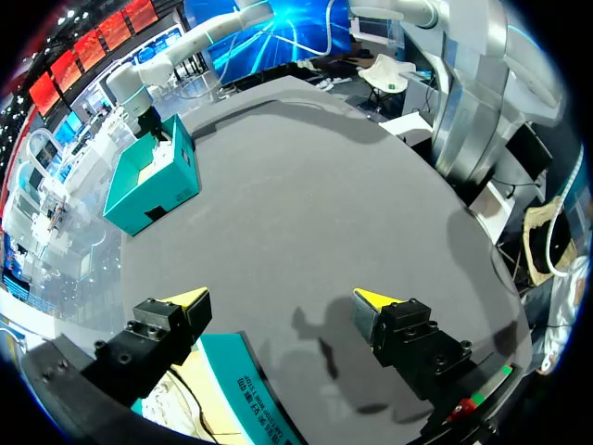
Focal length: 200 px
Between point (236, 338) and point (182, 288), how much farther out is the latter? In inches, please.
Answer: 3.5
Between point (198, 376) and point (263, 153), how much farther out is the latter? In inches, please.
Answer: 10.9
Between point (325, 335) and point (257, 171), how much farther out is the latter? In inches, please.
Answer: 8.6
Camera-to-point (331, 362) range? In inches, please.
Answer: 10.9
